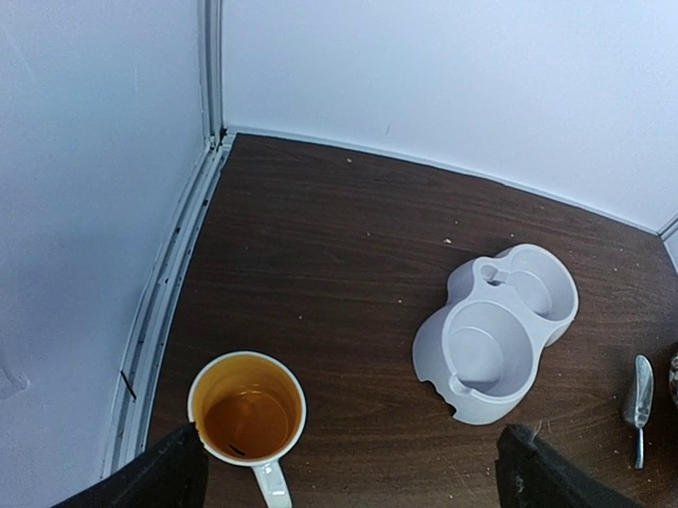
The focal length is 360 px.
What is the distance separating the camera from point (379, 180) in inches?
22.71

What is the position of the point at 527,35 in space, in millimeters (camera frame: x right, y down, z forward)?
(283, -361, 435)

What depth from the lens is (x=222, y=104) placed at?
56.1 centimetres

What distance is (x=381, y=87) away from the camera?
0.540m

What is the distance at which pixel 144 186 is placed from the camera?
0.379 m

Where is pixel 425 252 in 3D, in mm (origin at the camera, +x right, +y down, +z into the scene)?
(112, -17, 510)

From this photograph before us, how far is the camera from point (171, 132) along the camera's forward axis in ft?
1.405

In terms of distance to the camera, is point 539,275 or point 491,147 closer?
point 539,275

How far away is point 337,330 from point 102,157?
319 mm

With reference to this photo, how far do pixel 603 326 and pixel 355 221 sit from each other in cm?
46.9

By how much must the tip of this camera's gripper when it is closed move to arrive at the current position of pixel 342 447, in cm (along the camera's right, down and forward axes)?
(-0.7, 14.0, 25.0)

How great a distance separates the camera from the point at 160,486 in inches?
2.63

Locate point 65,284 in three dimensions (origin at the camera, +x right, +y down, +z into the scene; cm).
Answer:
(-24.6, 1.7, 24.3)

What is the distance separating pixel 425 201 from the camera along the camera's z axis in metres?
0.572

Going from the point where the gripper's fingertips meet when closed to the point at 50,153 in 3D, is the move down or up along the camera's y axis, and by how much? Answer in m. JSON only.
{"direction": "up", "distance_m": 0.137}

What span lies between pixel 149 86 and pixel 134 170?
10.1 cm

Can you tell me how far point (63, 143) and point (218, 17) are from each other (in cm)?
34.1

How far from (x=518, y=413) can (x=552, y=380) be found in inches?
3.30

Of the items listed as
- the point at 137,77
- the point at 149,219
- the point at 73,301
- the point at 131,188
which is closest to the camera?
the point at 73,301

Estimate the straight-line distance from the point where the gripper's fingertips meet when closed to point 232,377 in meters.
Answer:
0.228

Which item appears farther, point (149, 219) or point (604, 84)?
point (604, 84)

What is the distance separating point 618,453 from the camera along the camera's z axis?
1.253 feet

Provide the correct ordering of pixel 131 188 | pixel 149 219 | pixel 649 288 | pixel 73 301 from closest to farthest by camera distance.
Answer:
1. pixel 73 301
2. pixel 131 188
3. pixel 149 219
4. pixel 649 288

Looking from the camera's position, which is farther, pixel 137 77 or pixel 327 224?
pixel 327 224

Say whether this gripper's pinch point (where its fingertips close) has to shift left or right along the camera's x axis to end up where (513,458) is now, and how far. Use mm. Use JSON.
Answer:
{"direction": "right", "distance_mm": 45}

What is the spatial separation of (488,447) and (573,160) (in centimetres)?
58.9

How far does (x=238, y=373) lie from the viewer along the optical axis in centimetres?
28.7
